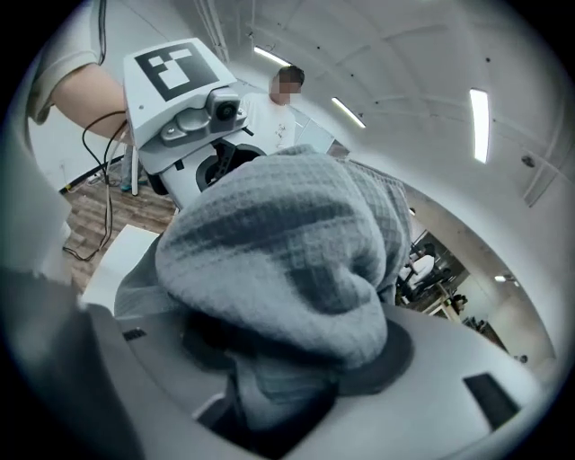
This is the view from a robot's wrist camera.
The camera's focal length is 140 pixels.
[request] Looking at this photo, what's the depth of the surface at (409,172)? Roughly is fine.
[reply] About 2.8 m
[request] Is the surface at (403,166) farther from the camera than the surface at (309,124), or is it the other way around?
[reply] The surface at (309,124)
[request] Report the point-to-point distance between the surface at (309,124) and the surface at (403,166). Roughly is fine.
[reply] About 3.2 m
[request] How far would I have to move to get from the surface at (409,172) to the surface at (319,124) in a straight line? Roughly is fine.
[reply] About 3.2 m
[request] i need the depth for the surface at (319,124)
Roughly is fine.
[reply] About 3.9 m
